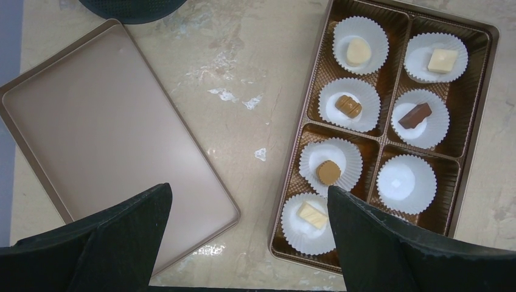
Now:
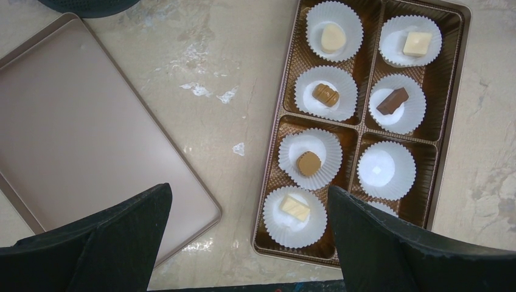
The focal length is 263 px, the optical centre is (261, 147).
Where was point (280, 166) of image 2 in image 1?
[301, 173]
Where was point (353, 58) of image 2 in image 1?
[378, 72]
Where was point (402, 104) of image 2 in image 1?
[425, 119]
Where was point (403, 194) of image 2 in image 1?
[422, 209]
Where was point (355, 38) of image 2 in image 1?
[380, 53]
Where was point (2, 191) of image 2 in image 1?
[38, 180]
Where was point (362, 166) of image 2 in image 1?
[382, 178]
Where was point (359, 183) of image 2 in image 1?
[378, 195]
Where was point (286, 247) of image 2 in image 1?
[302, 253]
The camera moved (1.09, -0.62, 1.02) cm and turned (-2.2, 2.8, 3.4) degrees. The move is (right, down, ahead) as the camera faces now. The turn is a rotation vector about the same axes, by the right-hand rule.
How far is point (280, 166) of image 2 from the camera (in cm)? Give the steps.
Match in image 1: (301, 173)
Lens distortion: small
Corrected for the turn = (301, 173) rotated by (2.2, -2.8, -3.4) degrees = (289, 161)
Parallax in x = 289 − 280 = 9 px, too small to triangulate
Depth by eye ≈ 31.6 cm
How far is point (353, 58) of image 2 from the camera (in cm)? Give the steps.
Match in image 1: (378, 72)
Lens distortion: small
Corrected for the turn = (378, 72) rotated by (2.2, -2.8, -3.4) degrees = (359, 56)
Parallax in x = 359 − 353 = 6 px, too small to triangulate
Depth by eye ≈ 32.6 cm
